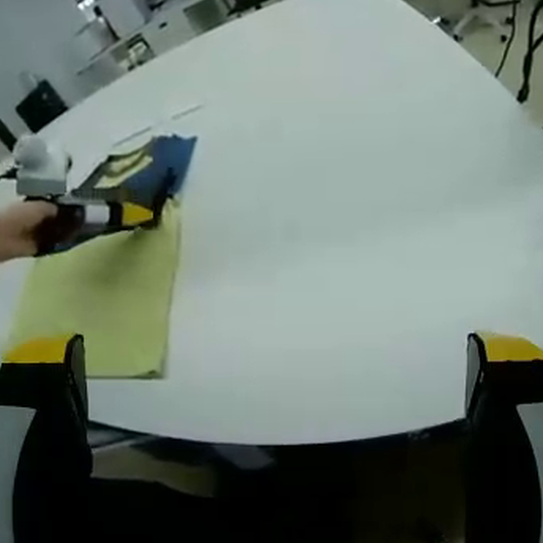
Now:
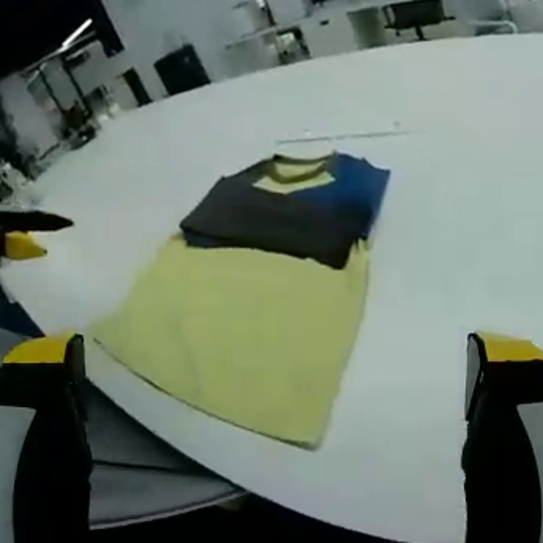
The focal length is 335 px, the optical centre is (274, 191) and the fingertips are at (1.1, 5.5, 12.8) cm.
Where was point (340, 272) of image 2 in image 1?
[156, 232]
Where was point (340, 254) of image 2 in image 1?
[155, 217]
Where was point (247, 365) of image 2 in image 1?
[101, 328]
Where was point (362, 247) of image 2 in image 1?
[171, 205]
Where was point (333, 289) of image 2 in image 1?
[153, 247]
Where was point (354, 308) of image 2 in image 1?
[171, 258]
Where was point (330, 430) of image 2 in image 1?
[170, 360]
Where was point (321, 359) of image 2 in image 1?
[150, 305]
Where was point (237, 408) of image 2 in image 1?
[101, 364]
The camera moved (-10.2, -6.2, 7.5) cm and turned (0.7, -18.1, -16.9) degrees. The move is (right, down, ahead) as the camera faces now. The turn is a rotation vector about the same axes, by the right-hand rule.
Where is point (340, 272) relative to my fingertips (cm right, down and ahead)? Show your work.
Same point in image 1: (156, 232)
Lens distortion: too large to triangulate
Depth ≈ 37.4 cm
Right of the camera ≈ 7.6 cm
Down from the camera ≈ 9.3 cm
Offset = (right, down, depth) − fingertips = (7.6, 9.3, 37.4) − (1.1, 5.5, 12.8) = (6.5, 3.8, 24.6) cm
Between the fingers? no
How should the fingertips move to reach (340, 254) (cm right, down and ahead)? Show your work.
Same point in image 1: (155, 217)
Lens distortion: too large to triangulate
Depth ≈ 38.8 cm
Right of the camera ≈ 7.8 cm
Down from the camera ≈ 7.5 cm
Offset = (right, down, depth) − fingertips = (7.8, 7.5, 38.8) − (1.1, 5.5, 12.8) = (6.7, 2.0, 26.0) cm
Between the fingers? no
